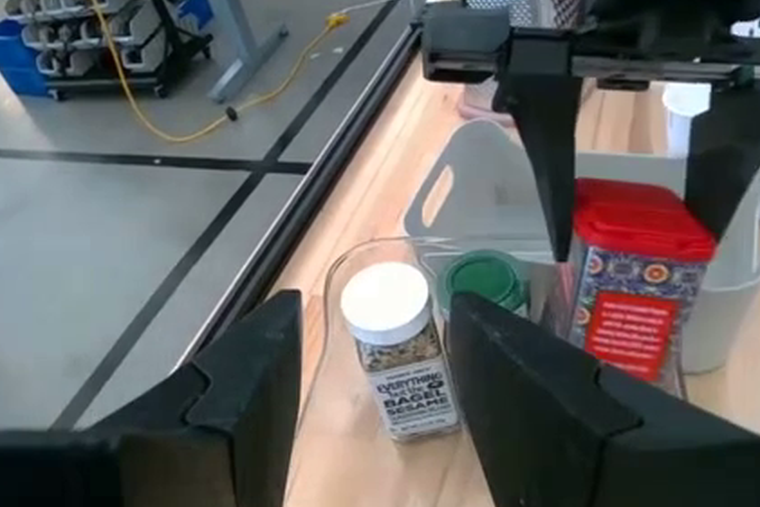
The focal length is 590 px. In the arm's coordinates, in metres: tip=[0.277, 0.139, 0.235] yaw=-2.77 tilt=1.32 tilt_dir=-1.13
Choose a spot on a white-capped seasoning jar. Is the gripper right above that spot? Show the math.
White-capped seasoning jar: pixel (398, 349)
Going straight down, the gripper lands: below the image
Gap right in the image: about -0.016 m
Gap up in the image: about 0.121 m
Image right, in the arm's axes = (cos(yaw), sin(yaw)) = (cos(-2.77), sin(-2.77)) = (-0.932, -0.363)
Image up, in the arm's axes = (-sin(yaw), cos(yaw)) = (0.363, -0.932)
Move = gap right * image right + gap up * image up = -0.016 * (-0.932, -0.363) + 0.121 * (0.363, -0.932) = (0.059, -0.107) m
New position = tip + move = (0.277, 0.139) + (0.059, -0.107) = (0.336, 0.032) m
Distance to move = sqrt(0.059^2 + (-0.107)^2) = 0.122 m
Lined up (within 0.02 m)? 0.122 >= 0.02, so no
